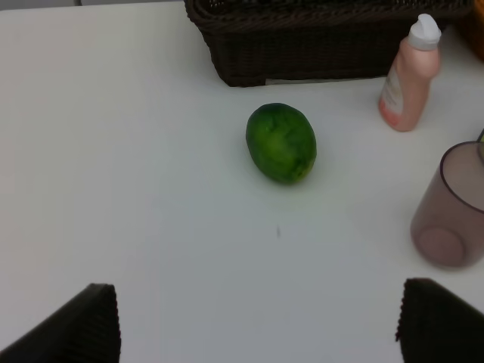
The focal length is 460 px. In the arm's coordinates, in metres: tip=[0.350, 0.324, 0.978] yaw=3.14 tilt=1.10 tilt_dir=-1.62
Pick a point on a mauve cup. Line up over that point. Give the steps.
Mauve cup: pixel (454, 208)
Going straight down, the gripper lands: below the image
Error right in the image ≈ 0.161 m
Error up in the image ≈ 0.143 m
Image right, in the arm's axes = (cos(yaw), sin(yaw)) = (cos(3.14), sin(3.14)) = (-1.000, 0.002)
Image up, in the arm's axes = (-sin(yaw), cos(yaw)) = (-0.002, -1.000)
Move = error right × image right + error up × image up = 0.161 × (-1.000, 0.002) + 0.143 × (-0.002, -1.000) = (-0.161, -0.143) m
Target = tip + move = (0.350, 0.324) + (-0.161, -0.143) = (0.189, 0.181) m
Length of the move = √((-0.161)² + (-0.143)²) = 0.215 m
Lined up to begin with (within 0.02 m)? 0.215 ≥ 0.02, so no
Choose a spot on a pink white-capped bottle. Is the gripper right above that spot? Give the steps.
Pink white-capped bottle: pixel (408, 79)
Going straight down, the gripper lands: below the image
Error right in the image ≈ 0.169 m
Error up in the image ≈ 0.302 m
Image right, in the arm's axes = (cos(yaw), sin(yaw)) = (cos(3.14), sin(3.14)) = (-1.000, 0.002)
Image up, in the arm's axes = (-sin(yaw), cos(yaw)) = (-0.002, -1.000)
Move = error right × image right + error up × image up = 0.169 × (-1.000, 0.002) + 0.302 × (-0.002, -1.000) = (-0.170, -0.302) m
Target = tip + move = (0.350, 0.324) + (-0.170, -0.302) = (0.180, 0.022) m
Length of the move = √((-0.170)² + (-0.302)²) = 0.347 m
Lined up (within 0.02 m)? 0.347 ≥ 0.02, so no
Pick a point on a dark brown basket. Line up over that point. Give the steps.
Dark brown basket: pixel (325, 45)
Going straight down, the gripper lands: below the image
Error right in the image ≈ 0.097 m
Error up in the image ≈ 0.367 m
Image right, in the arm's axes = (cos(yaw), sin(yaw)) = (cos(3.14), sin(3.14)) = (-1.000, 0.002)
Image up, in the arm's axes = (-sin(yaw), cos(yaw)) = (-0.002, -1.000)
Move = error right × image right + error up × image up = 0.097 × (-1.000, 0.002) + 0.367 × (-0.002, -1.000) = (-0.098, -0.367) m
Target = tip + move = (0.350, 0.324) + (-0.098, -0.367) = (0.252, -0.043) m
Length of the move = √((-0.098)² + (-0.367)²) = 0.380 m
Lined up to begin with (within 0.02 m)? 0.380 ≥ 0.02, so no
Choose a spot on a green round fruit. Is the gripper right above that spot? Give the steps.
Green round fruit: pixel (280, 143)
Going straight down, the gripper lands: below the image
Error right in the image ≈ 0.046 m
Error up in the image ≈ 0.242 m
Image right, in the arm's axes = (cos(yaw), sin(yaw)) = (cos(3.14), sin(3.14)) = (-1.000, 0.002)
Image up, in the arm's axes = (-sin(yaw), cos(yaw)) = (-0.002, -1.000)
Move = error right × image right + error up × image up = 0.046 × (-1.000, 0.002) + 0.242 × (-0.002, -1.000) = (-0.046, -0.242) m
Target = tip + move = (0.350, 0.324) + (-0.046, -0.242) = (0.304, 0.082) m
Length of the move = √((-0.046)² + (-0.242)²) = 0.246 m
Lined up (within 0.02 m)? 0.246 ≥ 0.02, so no
